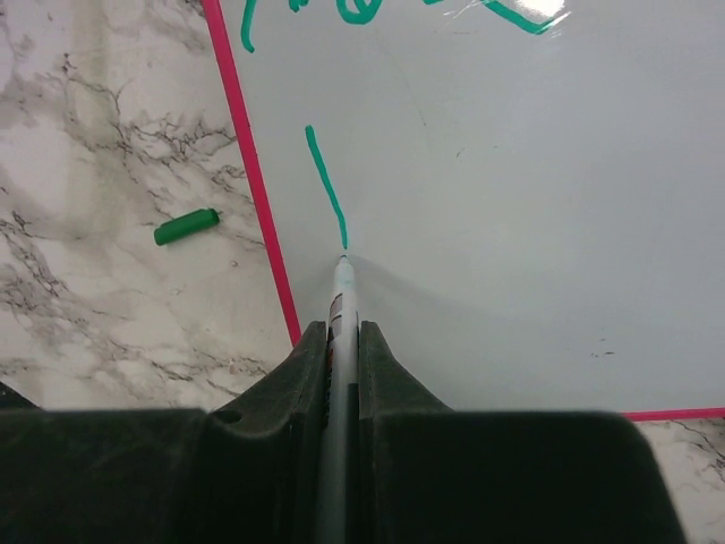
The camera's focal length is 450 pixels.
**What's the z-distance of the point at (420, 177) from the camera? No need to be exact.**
17 centimetres

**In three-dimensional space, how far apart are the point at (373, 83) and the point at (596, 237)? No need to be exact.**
11 centimetres

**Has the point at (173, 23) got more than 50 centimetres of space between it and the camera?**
no

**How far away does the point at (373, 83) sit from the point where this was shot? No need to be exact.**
16 centimetres

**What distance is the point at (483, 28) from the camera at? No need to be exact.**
15 centimetres

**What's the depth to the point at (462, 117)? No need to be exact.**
16 centimetres

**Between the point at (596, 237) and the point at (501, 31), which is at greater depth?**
the point at (596, 237)

